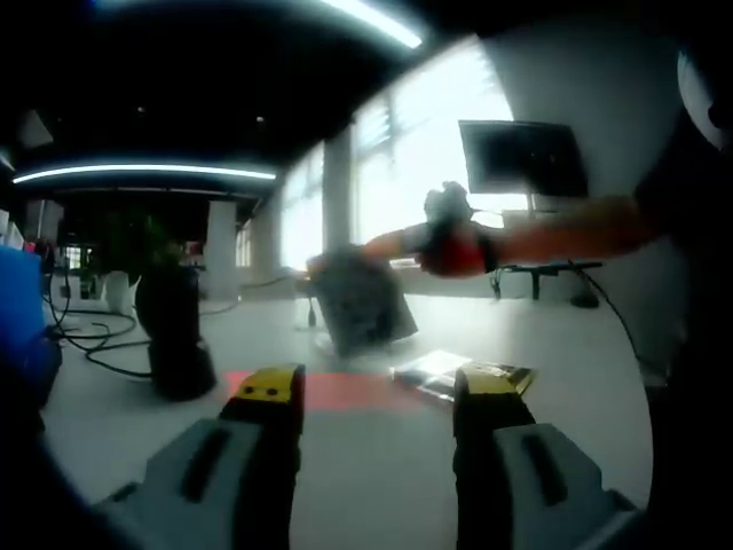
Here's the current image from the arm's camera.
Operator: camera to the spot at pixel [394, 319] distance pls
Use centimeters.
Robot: approx. 42.0 cm
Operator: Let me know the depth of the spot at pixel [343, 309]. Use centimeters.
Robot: approx. 38.7 cm
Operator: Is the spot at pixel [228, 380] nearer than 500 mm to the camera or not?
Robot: yes
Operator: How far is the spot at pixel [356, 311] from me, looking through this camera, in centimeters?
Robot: approx. 39.4 cm
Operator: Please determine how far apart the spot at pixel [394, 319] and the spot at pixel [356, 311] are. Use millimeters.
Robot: approx. 71 mm
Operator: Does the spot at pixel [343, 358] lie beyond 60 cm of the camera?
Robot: no
